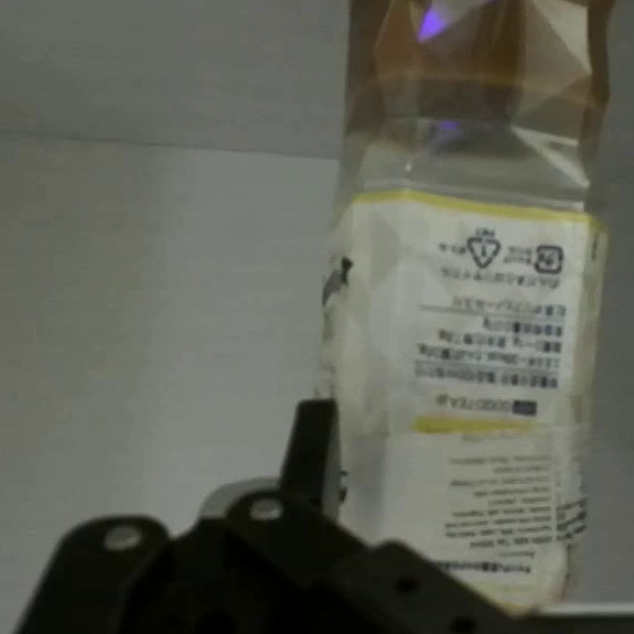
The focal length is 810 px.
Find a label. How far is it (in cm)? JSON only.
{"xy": [463, 281], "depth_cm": 17.2}
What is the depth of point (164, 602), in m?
0.11
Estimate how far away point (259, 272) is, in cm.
44.7
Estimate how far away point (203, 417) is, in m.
0.45
